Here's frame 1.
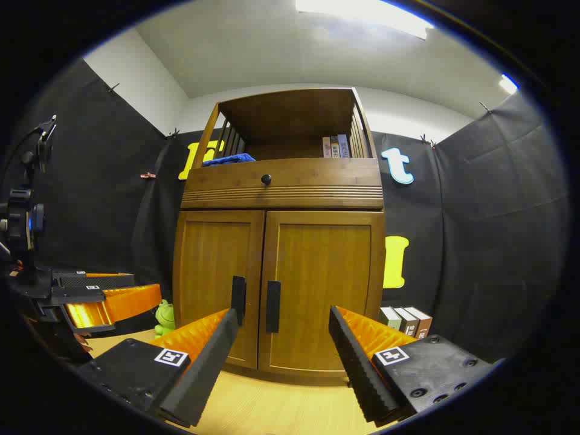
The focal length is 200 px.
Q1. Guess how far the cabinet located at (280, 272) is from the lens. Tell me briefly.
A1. Roughly 433 millimetres from the viewpoint.

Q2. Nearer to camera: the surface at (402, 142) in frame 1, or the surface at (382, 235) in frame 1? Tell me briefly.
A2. The surface at (382, 235) in frame 1, by the look of it.

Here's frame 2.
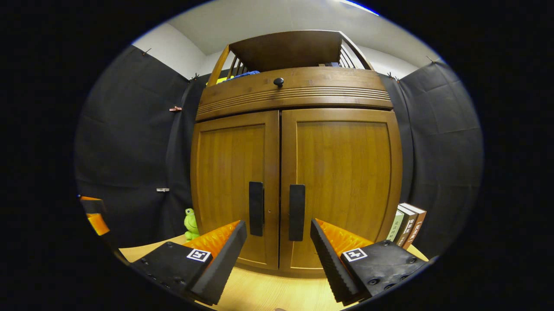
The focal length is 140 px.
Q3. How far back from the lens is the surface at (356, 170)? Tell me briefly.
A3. About 255 millimetres.

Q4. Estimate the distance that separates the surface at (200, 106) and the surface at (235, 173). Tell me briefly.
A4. The distance is about 287 millimetres.

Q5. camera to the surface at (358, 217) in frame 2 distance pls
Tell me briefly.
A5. 244 millimetres, roughly.

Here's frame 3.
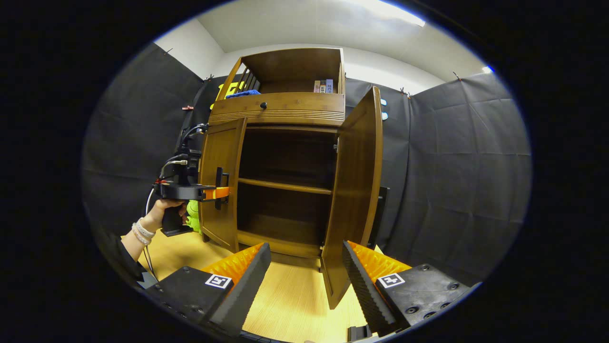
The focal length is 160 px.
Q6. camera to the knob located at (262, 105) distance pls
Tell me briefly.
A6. Roughly 488 millimetres from the viewpoint.

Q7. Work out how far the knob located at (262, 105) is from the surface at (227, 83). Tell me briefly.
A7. ~361 millimetres

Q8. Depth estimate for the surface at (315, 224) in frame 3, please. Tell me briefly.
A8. The surface at (315, 224) in frame 3 sits about 830 millimetres away.

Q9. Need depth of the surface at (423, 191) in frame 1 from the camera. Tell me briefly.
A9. Approximately 924 millimetres.

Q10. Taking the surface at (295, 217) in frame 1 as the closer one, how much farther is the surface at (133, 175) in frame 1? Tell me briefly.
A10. It's 396 millimetres deeper.

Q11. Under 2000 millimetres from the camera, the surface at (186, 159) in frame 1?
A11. Yes.

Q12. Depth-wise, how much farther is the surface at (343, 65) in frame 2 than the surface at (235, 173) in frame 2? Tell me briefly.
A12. Looks like 191 millimetres.

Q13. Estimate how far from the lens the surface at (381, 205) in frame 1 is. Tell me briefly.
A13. Estimated at 417 millimetres.

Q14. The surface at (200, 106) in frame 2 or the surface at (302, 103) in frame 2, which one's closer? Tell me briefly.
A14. Going with the surface at (302, 103) in frame 2.

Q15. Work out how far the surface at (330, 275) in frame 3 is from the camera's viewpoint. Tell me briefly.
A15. 304 millimetres from the camera.

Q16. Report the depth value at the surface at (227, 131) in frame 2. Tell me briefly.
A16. Depth: 344 millimetres.

